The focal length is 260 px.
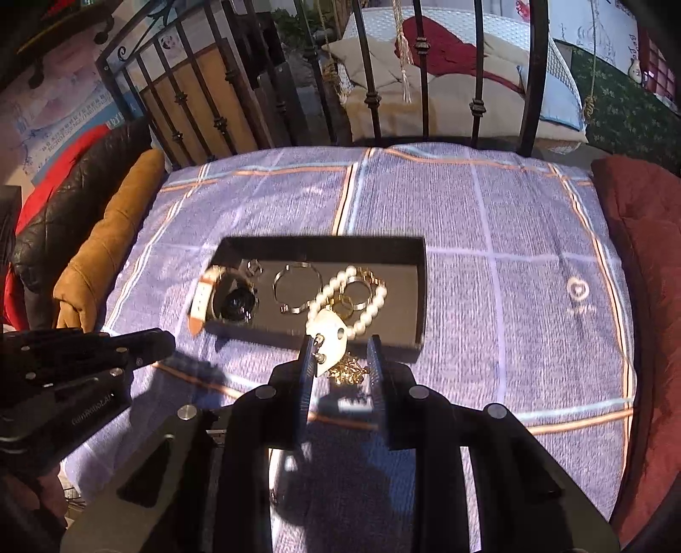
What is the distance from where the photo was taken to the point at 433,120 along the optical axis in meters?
0.830

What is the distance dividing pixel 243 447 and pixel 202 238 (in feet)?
1.065

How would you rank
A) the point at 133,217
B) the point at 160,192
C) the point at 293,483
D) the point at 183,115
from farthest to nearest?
the point at 183,115 > the point at 160,192 > the point at 133,217 > the point at 293,483

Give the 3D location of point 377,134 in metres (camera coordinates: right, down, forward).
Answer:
(0.089, -0.329, 0.547)

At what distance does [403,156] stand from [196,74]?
633mm

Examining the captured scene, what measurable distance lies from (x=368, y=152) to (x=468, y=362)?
0.325 meters

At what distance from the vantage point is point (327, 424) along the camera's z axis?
0.568 feet

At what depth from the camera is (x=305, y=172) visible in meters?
0.358

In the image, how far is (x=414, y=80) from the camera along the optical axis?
93.2 centimetres

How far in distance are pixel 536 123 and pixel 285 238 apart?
0.553 metres

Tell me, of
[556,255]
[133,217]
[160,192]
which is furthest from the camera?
[160,192]

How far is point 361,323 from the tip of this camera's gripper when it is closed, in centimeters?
8.4

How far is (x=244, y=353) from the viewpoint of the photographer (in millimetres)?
217

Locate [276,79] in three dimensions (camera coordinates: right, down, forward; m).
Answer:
(-0.150, -0.466, 0.481)

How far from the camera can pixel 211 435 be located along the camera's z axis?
0.206 feet

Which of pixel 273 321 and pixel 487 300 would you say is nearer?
pixel 487 300

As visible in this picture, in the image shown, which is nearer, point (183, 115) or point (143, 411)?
point (143, 411)

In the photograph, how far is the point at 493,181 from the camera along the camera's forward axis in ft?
0.910

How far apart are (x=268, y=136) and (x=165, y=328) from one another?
2.201ft

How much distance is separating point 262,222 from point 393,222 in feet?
0.509

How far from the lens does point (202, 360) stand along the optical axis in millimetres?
217

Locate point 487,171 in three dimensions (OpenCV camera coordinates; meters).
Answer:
(0.198, -0.138, 0.289)

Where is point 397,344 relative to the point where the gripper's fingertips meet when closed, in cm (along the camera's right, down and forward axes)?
(3.6, 0.8, 3.0)

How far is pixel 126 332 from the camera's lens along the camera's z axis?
25.0cm

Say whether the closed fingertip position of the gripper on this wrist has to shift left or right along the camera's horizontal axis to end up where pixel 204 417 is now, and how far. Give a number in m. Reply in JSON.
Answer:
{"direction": "left", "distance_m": 0.043}

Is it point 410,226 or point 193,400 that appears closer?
point 193,400

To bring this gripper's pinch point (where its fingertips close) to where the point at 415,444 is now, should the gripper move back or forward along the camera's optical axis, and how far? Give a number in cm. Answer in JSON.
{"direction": "back", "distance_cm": 6.7}
